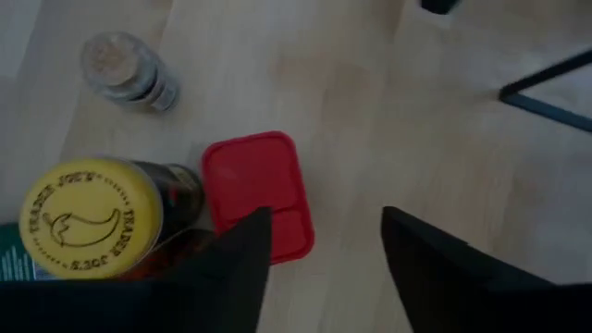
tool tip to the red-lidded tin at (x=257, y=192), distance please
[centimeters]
5.0

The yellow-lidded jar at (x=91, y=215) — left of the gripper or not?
Yes

